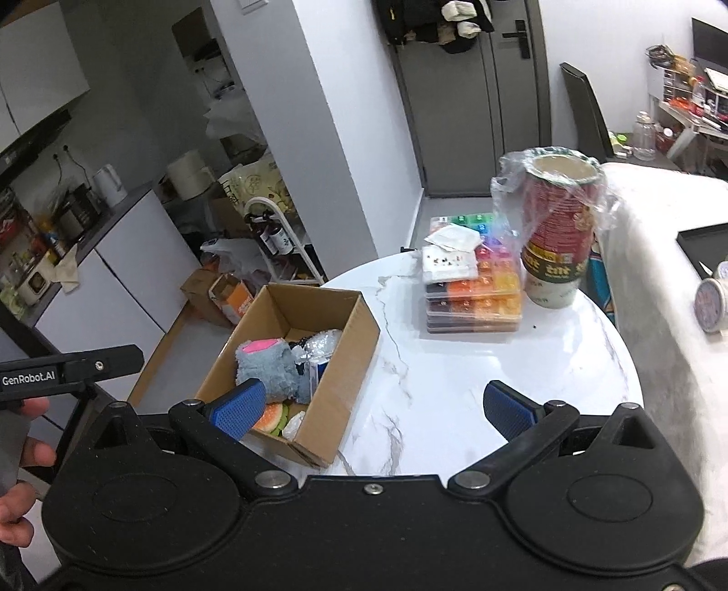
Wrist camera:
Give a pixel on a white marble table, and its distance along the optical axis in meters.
(446, 363), 0.43 m

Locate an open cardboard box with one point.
(336, 363)

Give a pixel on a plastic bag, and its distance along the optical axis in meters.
(512, 192), 0.36 m

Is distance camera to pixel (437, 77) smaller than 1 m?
No

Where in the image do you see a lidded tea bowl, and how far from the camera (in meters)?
Not found

